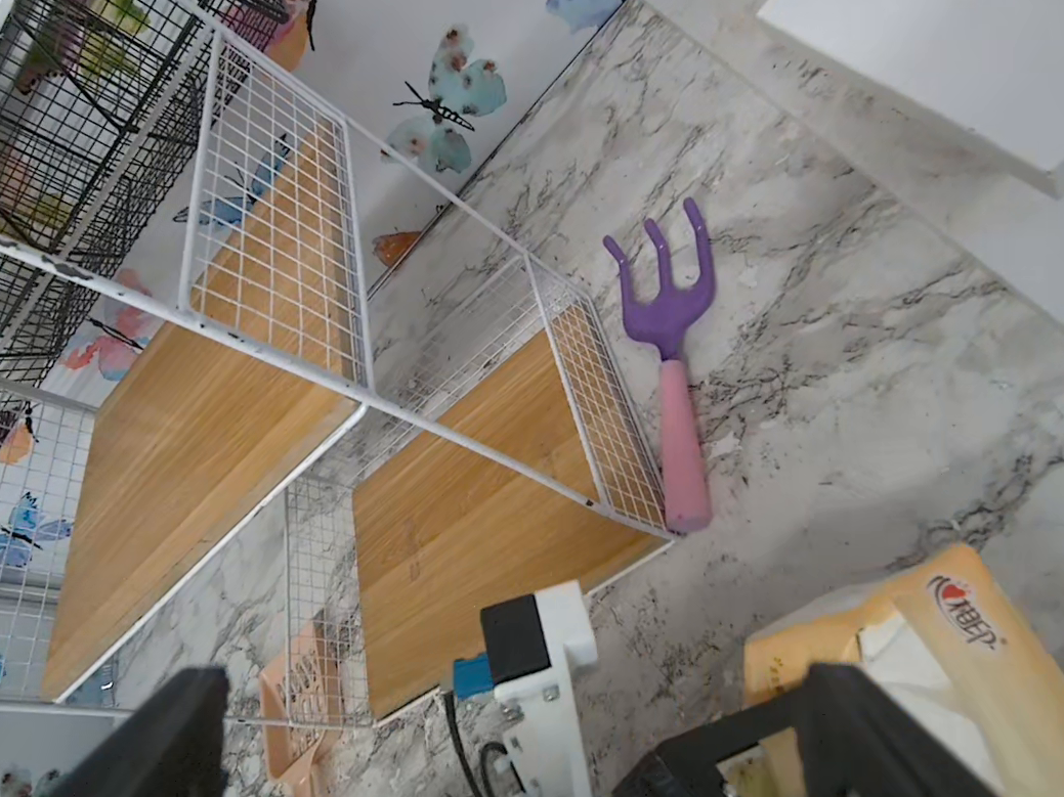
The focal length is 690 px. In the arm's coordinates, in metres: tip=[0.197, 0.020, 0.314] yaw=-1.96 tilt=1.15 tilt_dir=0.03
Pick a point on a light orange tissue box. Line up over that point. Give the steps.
Light orange tissue box: pixel (998, 670)
Going straight down, the gripper lands at: (982, 744)
Error right in the picture: about 0.029 m
Error up in the picture: about 0.018 m
Picture right, in the arm's axes = (cos(yaw), sin(yaw)) = (cos(-1.96), sin(-1.96)) = (-0.379, -0.925)
Picture up, in the arm's axes = (-sin(yaw), cos(yaw)) = (0.925, -0.379)
Move = error right * picture right + error up * picture up = 0.029 * (-0.379, -0.925) + 0.018 * (0.925, -0.379) = (0.006, -0.034) m
Target = tip + move = (0.197, 0.020) + (0.006, -0.034) = (0.203, -0.014) m
Distance to move = sqrt(0.006^2 + (-0.034)^2) = 0.035 m
Lined up to begin with (within 0.02 m)? 0.035 >= 0.02, so no
